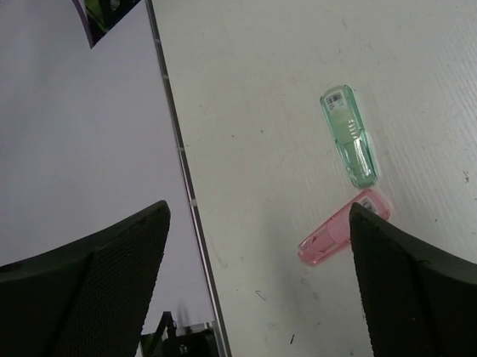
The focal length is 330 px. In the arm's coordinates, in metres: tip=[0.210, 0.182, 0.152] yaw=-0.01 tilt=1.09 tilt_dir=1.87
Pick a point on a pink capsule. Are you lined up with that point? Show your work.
Pink capsule: pixel (327, 240)
Spot straight below the gripper: (352, 211)
Offset right in the picture ~ -0.018 m
Offset up in the picture ~ -0.022 m
Picture right, in the arm's axes = (cos(yaw), sin(yaw)) = (cos(-0.01), sin(-0.01)) = (1.000, -0.010)
Picture up, in the arm's axes = (-sin(yaw), cos(yaw)) = (0.010, 1.000)
Move = offset right * picture right + offset up * picture up = -0.018 * (1.000, -0.010) + (-0.022) * (0.010, 1.000) = (-0.018, -0.022) m
New position = tip + move = (0.210, 0.182) + (-0.018, -0.022) = (0.192, 0.160) m
Distance to move = sqrt((-0.018)**2 + (-0.022)**2) = 0.028 m
Lined up (within 0.02 m)? 0.028 >= 0.02, so no
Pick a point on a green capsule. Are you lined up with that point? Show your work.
Green capsule: pixel (349, 134)
Spot straight below the gripper: (352, 211)
Offset right in the picture ~ 0.002 m
Offset up in the picture ~ 0.061 m
Picture right, in the arm's axes = (cos(yaw), sin(yaw)) = (cos(-0.01), sin(-0.01)) = (1.000, -0.010)
Picture up, in the arm's axes = (-sin(yaw), cos(yaw)) = (0.010, 1.000)
Move = offset right * picture right + offset up * picture up = 0.002 * (1.000, -0.010) + 0.061 * (0.010, 1.000) = (0.003, 0.061) m
New position = tip + move = (0.210, 0.182) + (0.003, 0.061) = (0.213, 0.243) m
Distance to move = sqrt(0.003**2 + 0.061**2) = 0.061 m
Lined up (within 0.02 m)? 0.061 >= 0.02, so no
